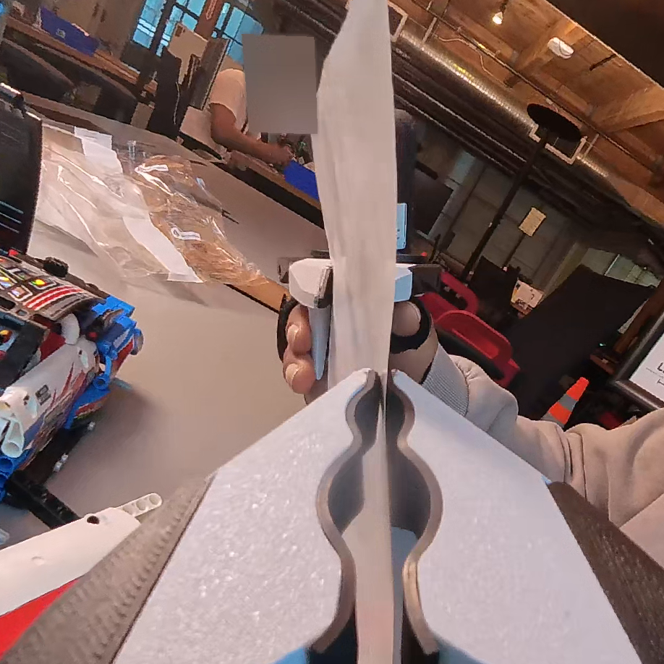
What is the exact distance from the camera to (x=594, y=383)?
10.947 feet

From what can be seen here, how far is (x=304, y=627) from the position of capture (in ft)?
0.22

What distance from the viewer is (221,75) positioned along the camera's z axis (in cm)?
275.5

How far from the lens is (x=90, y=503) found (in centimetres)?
27.7

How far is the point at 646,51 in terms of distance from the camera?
375.3 centimetres

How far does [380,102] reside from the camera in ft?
0.43

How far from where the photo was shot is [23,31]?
3.11 meters
